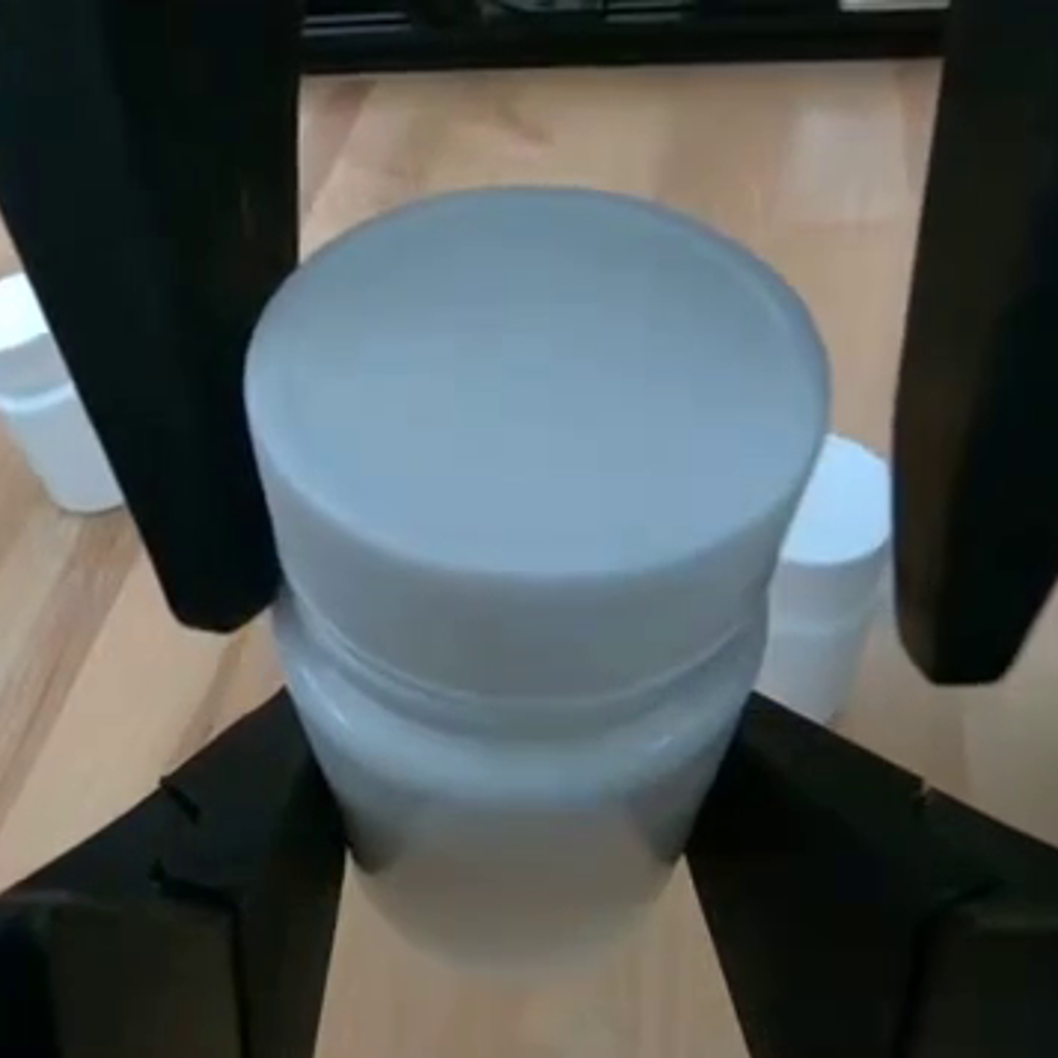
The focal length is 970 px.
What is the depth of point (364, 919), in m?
0.22
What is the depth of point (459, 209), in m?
0.07
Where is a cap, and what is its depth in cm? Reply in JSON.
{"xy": [533, 432], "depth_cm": 5.6}
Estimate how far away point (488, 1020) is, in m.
0.21
